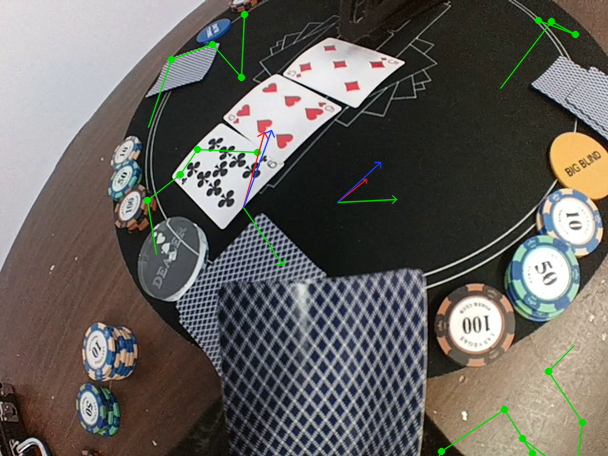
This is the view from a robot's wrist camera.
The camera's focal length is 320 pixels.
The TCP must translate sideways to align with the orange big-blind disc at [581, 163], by 162 mm right.
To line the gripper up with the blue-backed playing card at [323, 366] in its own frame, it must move 40 mm up.
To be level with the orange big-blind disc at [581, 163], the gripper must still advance 89 mm.
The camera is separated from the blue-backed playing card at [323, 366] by 58 mm.
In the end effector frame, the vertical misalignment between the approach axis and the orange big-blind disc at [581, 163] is 68 mm up.
